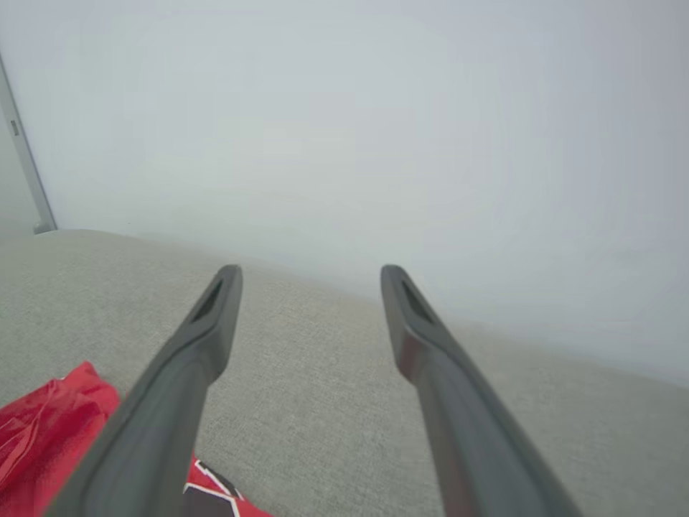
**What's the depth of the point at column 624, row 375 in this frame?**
37.2 centimeters

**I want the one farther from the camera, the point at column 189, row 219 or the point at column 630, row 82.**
The point at column 189, row 219

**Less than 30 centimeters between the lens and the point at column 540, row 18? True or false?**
False

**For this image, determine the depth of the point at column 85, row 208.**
84.1 centimeters

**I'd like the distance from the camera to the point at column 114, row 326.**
34.8 centimeters

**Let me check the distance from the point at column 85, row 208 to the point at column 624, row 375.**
109.1 centimeters

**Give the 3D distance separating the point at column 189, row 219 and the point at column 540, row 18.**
64.7 centimeters

